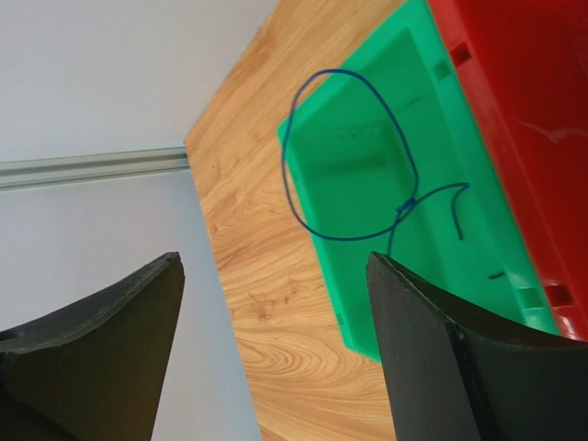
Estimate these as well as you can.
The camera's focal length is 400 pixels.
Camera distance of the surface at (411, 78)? 21.6 centimeters
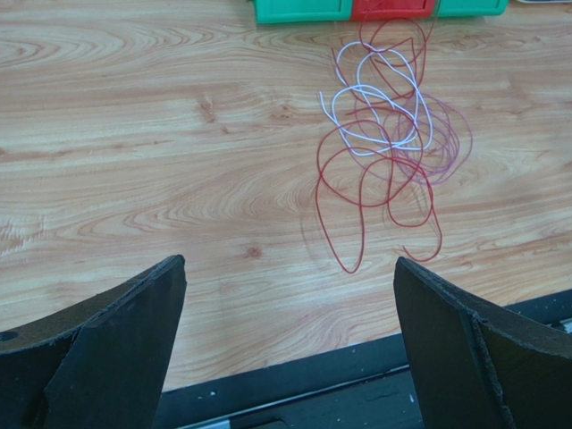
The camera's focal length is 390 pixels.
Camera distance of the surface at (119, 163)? 40.5 centimeters
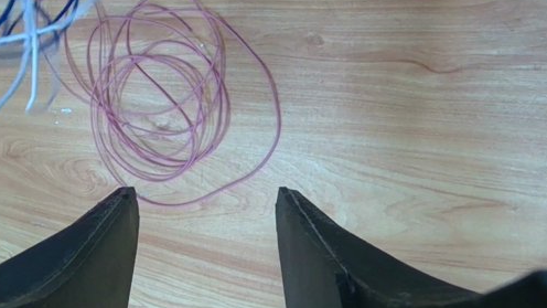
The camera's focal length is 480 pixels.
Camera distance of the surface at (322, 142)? 25.7 centimeters
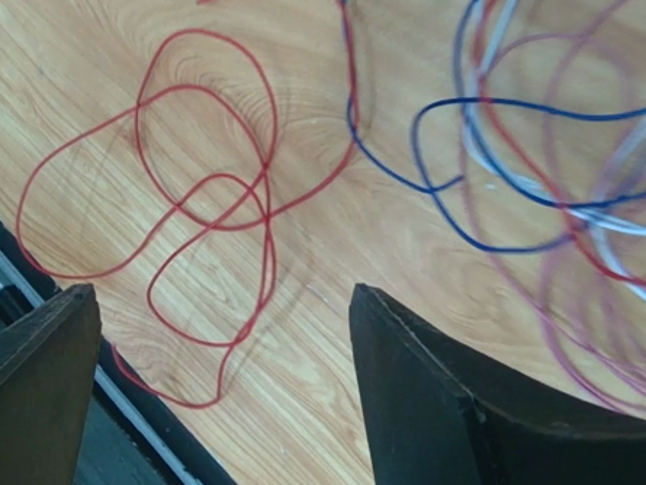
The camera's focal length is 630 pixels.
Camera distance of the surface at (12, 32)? 36.2 centimeters
